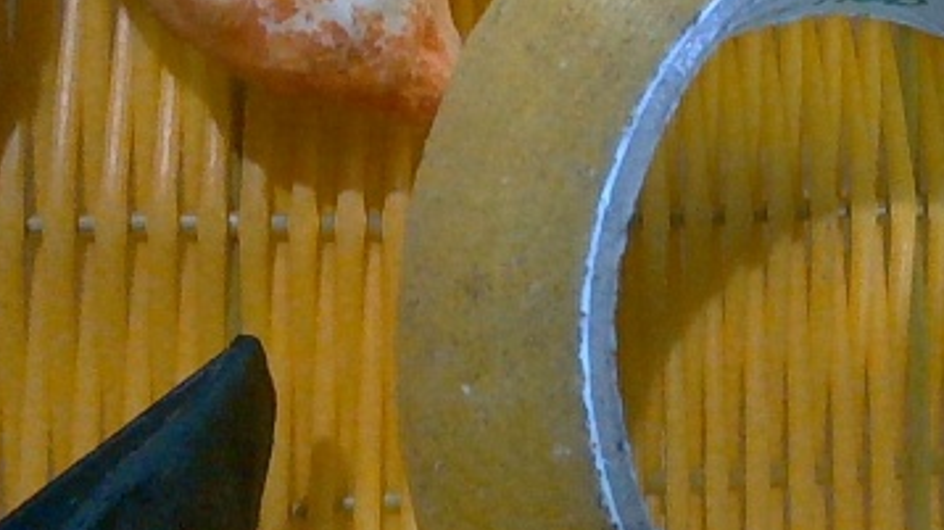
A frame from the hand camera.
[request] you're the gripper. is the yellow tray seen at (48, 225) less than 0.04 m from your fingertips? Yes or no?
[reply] No.
